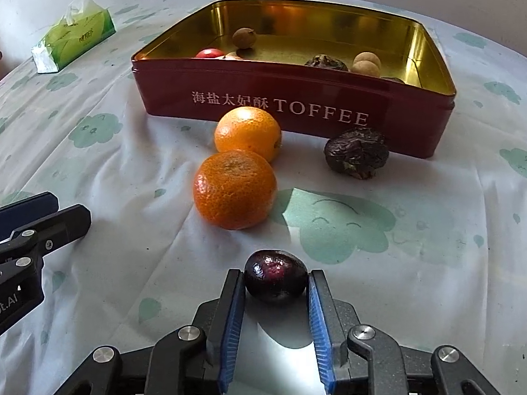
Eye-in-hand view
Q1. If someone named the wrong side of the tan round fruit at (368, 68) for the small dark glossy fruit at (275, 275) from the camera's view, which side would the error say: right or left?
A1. right

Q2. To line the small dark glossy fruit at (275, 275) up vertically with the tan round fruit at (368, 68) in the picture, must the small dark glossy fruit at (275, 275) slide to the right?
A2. yes

